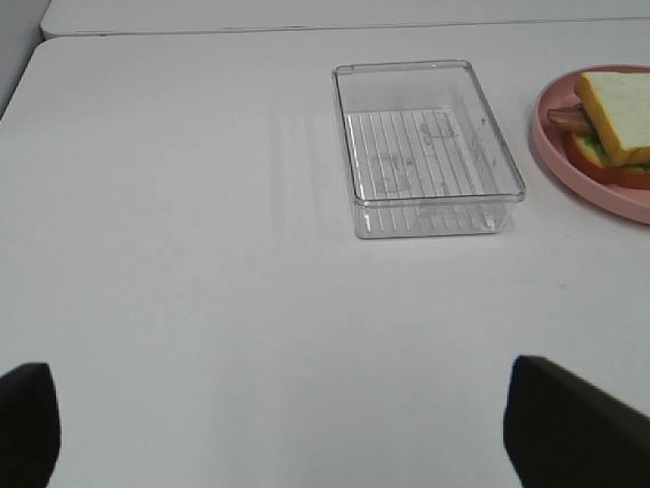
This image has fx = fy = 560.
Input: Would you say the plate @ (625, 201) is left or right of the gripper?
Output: right
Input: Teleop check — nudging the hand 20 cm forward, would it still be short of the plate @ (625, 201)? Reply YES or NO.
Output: YES
